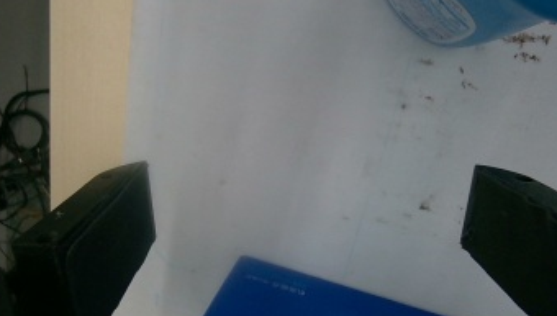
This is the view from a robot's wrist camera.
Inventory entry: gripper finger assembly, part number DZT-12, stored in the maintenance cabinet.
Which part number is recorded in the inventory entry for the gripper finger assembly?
DZT-12

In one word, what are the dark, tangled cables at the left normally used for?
Connecting.

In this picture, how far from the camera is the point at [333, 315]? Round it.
Roughly 0.26 metres

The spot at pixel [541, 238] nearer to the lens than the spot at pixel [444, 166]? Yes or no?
Yes

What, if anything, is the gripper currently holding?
Nothing.

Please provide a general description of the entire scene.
The photograph shows a pale, smudged surface with small brown crumbs or debris scattered mainly on the right side. A blue container with a white label is partly visible at the top right, and a flat-sided blue object enters from the bottom edge. Two dark gripper fingers frame the view, while a light wooden strip and dark tangled cables appear on the left.

